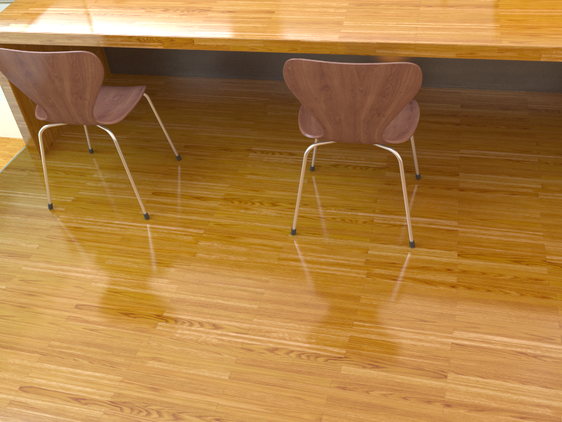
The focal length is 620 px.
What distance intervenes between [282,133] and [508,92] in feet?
3.34

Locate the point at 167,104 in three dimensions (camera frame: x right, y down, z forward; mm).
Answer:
(-538, -503, 2912)

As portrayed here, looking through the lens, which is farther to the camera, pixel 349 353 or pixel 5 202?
pixel 5 202

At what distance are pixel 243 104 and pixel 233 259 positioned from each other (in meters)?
0.97

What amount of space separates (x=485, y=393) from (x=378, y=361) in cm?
29

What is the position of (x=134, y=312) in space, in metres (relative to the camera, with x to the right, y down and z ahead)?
(-0.47, 0.33, 2.01)

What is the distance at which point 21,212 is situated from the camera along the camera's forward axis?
242cm

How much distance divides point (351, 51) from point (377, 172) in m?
0.58

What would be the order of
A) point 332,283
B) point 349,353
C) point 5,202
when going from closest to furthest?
point 349,353
point 332,283
point 5,202

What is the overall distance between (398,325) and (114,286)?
37.0 inches

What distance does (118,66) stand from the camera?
10.3 feet

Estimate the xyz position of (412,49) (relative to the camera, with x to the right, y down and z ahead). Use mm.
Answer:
(411, -505, 1945)

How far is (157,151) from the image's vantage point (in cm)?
264

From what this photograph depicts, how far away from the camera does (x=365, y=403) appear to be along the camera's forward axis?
5.64 feet

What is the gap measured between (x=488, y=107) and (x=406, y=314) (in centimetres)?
119

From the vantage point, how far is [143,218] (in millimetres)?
2336

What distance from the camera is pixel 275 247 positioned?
7.12ft

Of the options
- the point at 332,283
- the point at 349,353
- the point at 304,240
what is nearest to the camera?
the point at 349,353

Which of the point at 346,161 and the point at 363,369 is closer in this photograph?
the point at 363,369

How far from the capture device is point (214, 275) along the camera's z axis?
6.88ft

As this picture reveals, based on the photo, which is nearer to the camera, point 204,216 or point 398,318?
point 398,318

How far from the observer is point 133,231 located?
7.51ft

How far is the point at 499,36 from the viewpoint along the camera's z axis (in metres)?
1.92
